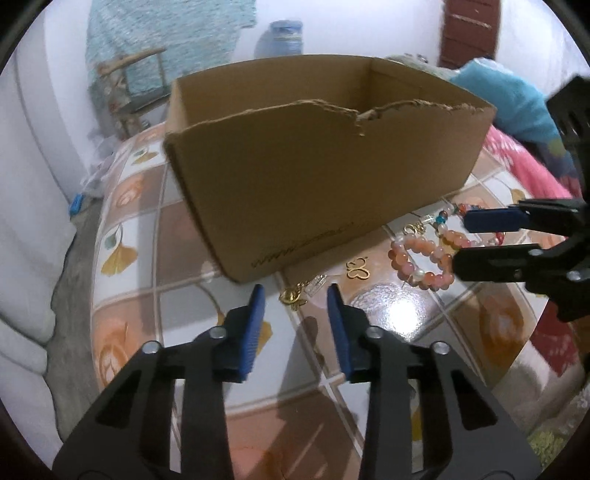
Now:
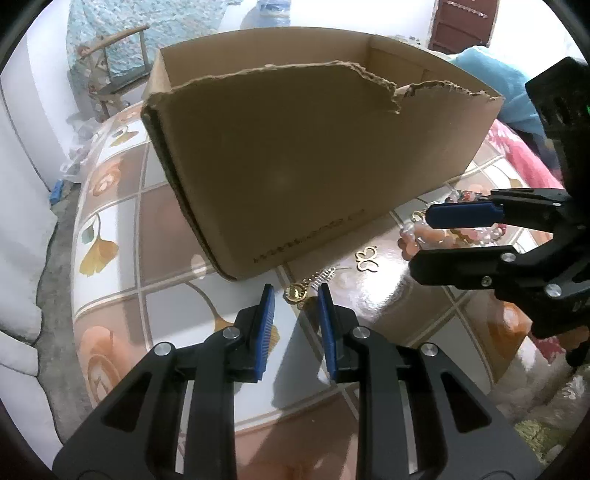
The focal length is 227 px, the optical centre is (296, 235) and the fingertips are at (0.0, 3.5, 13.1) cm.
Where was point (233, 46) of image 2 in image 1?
[241, 77]
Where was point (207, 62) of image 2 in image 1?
[219, 92]
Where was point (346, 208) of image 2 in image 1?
[336, 221]
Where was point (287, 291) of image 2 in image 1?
[282, 294]
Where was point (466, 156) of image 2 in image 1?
[463, 170]
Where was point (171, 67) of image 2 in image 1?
[186, 96]
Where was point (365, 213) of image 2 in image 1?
[354, 226]
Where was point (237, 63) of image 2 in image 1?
[246, 92]
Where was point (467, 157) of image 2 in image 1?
[464, 171]
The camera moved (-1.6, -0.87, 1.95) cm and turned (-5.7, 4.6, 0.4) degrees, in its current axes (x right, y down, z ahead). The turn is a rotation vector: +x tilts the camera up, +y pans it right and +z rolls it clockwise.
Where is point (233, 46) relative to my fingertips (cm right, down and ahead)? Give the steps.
Same point in image 1: (241, 77)
Lens distortion: too large to triangulate
Depth ≈ 18.1 cm
Right of the camera ≈ -7.2 cm
Down from the camera ≈ -21.2 cm
Offset = (right, down, depth) - fingertips = (-7.2, -21.2, 18.1) - (0.0, 3.5, 13.1) = (-7.2, -24.7, 5.0) cm
Between the fingers? no
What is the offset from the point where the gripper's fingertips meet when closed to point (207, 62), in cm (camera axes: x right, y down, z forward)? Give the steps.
Same point in image 1: (219, 92)
Lens distortion: too large to triangulate
Depth ≈ 18.2 cm
Right of the camera ≈ -9.9 cm
Down from the camera ≈ -19.1 cm
Offset = (right, down, depth) - fingertips = (-9.9, -19.1, 18.2) - (0.0, 3.5, 13.1) = (-9.9, -22.6, 5.1) cm
Between the fingers? no
